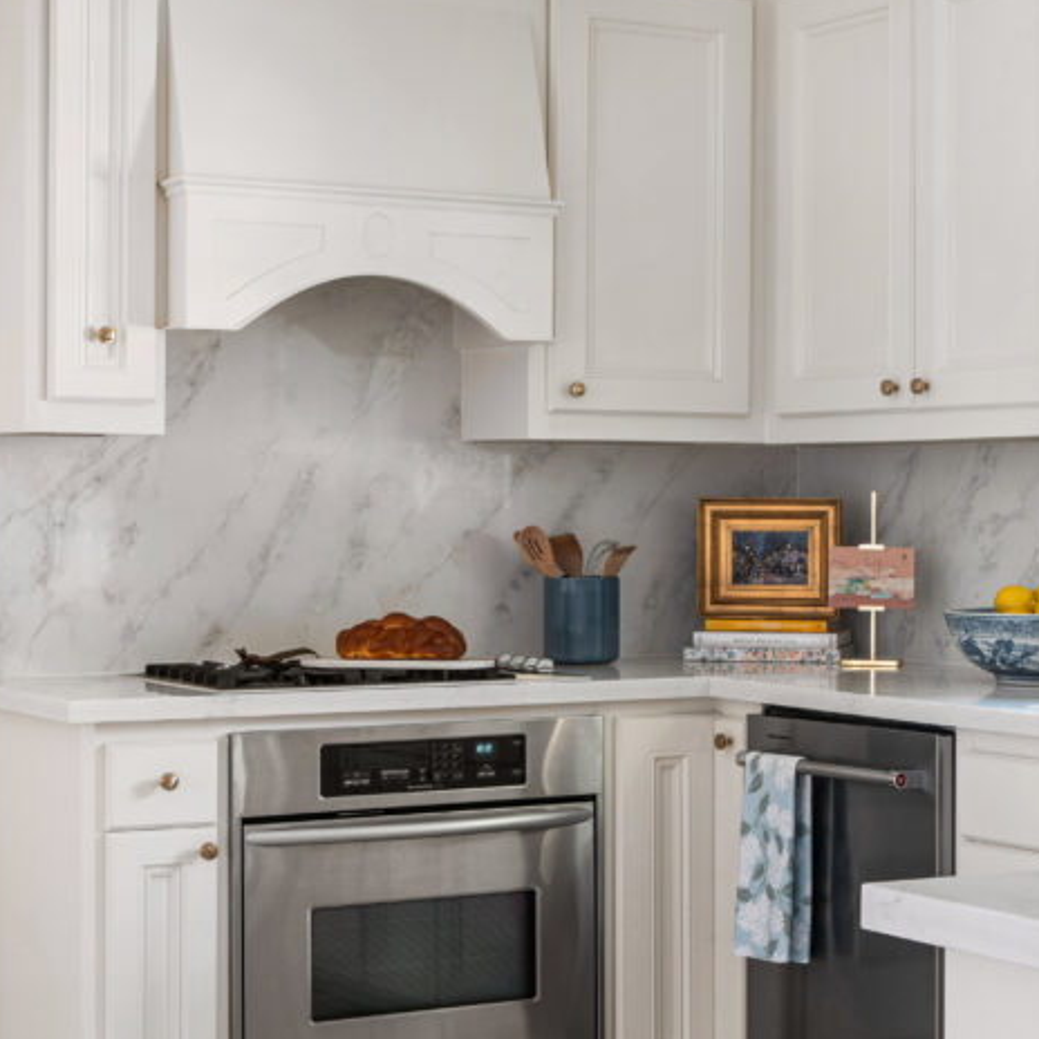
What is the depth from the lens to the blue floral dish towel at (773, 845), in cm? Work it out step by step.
Edge pixels: (780, 753), (772, 964)
Real span parallel to the image plane: about 37.9 cm
Apparent span = sqrt((780 - 772)^2 + (964 - 753)^2) = 211 px
Focal length: about 2350 px
Distance = focal length * real span / apparent span = 2350 * 37.9 / 211 = 422.1 cm
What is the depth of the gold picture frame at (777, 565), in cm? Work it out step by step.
Edge pixels: (697, 540), (839, 540)
Real span parallel to the image plane: about 29.2 cm
Apparent span = 839 - 697 = 142 px
Distance = focal length * real span / apparent span = 2350 * 29.2 / 142 = 483.2 cm
